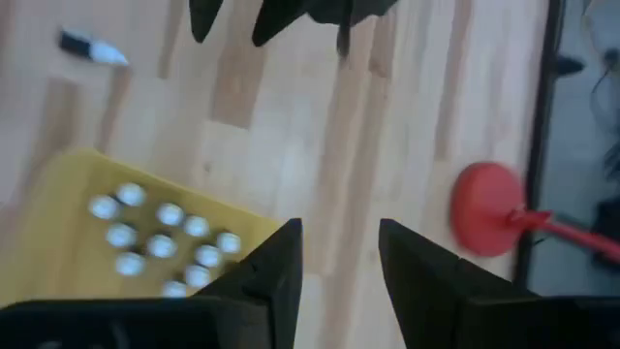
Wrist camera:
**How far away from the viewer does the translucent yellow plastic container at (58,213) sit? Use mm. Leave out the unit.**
267

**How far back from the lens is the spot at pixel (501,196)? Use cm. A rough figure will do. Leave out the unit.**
48

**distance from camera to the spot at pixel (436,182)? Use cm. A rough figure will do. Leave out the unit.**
46

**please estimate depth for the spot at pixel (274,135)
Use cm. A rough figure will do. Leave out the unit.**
35

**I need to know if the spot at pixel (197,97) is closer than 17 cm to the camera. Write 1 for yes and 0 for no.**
0

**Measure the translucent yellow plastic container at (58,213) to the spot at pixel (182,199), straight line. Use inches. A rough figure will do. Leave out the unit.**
4

